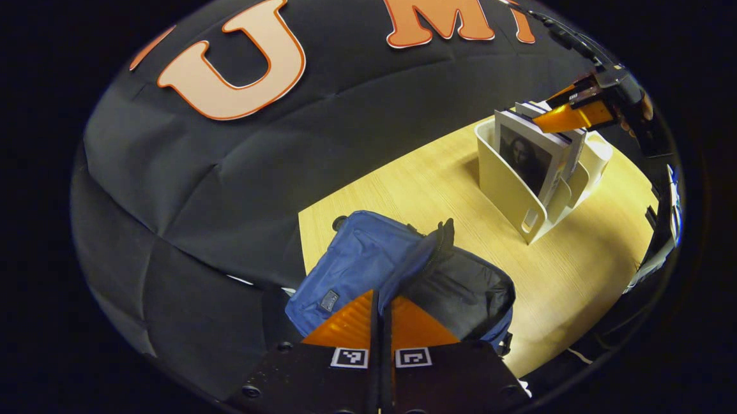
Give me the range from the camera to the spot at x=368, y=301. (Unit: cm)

About 11.9 cm

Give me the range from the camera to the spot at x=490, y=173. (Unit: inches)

About 15.3 in

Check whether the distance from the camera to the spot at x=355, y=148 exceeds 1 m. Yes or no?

No

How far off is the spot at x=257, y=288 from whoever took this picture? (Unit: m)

About 0.590 m

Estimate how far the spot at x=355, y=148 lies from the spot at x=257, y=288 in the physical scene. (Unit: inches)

About 24.5 in

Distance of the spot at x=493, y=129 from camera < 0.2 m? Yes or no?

No

